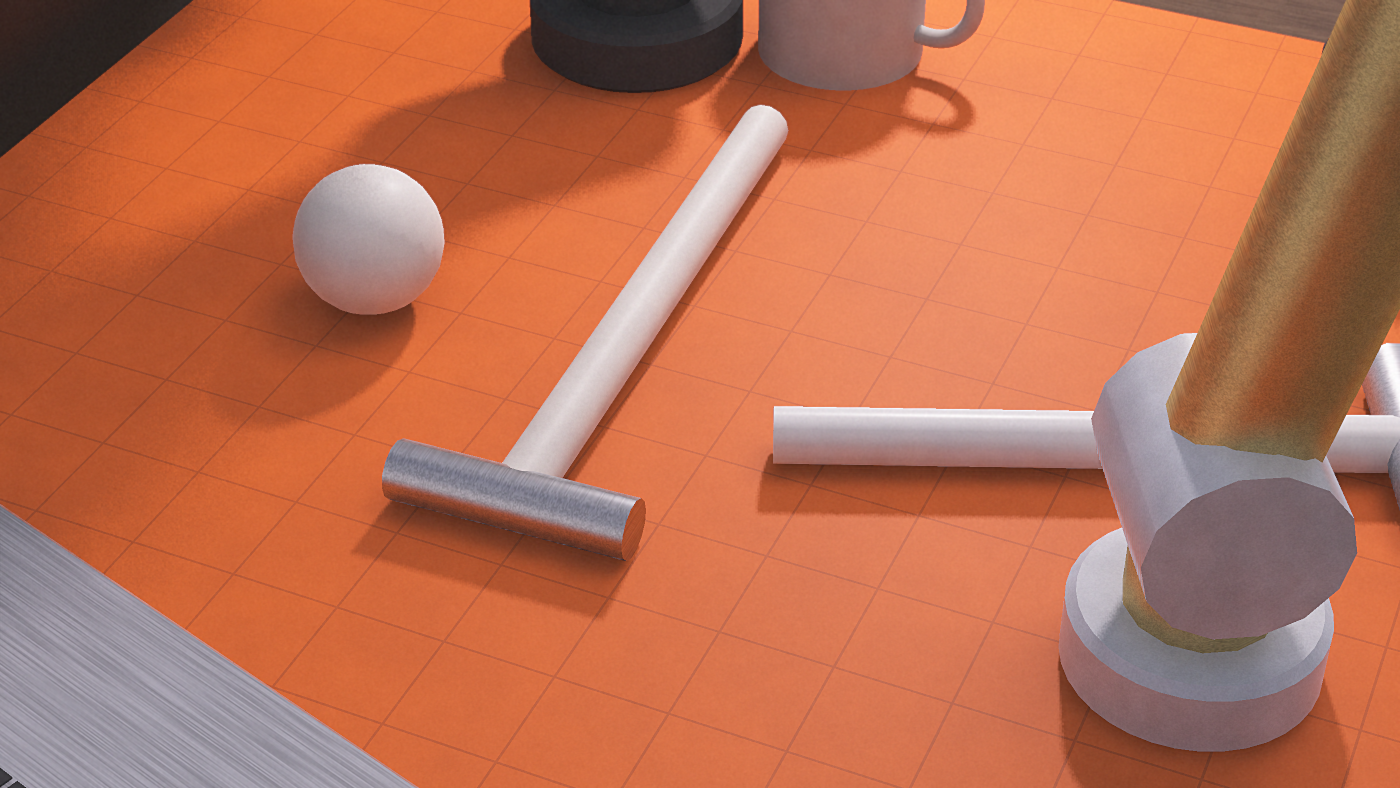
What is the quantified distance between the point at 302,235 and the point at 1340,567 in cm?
49.5

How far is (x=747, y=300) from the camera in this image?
3.777 ft

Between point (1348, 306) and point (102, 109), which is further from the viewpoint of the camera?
point (102, 109)

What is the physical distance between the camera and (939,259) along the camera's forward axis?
1177 millimetres

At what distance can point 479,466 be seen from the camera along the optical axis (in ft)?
3.33

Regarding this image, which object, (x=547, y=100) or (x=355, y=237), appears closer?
(x=355, y=237)

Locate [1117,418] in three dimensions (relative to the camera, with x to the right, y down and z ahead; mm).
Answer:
(157, 9, 905)

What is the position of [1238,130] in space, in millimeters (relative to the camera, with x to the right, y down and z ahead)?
(283, -138, 1268)

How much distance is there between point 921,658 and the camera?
96.2 cm

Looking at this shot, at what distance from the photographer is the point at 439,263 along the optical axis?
1130 millimetres

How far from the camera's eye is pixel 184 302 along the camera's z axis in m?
1.15

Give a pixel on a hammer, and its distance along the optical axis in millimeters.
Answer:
(592,382), 1063 millimeters

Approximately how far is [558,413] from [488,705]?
154mm

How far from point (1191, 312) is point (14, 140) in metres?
0.64

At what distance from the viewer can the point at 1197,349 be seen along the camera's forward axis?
86.4 cm

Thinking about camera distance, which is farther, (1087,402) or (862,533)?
(1087,402)

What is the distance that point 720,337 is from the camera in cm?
112.8

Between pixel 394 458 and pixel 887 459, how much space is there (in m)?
0.21
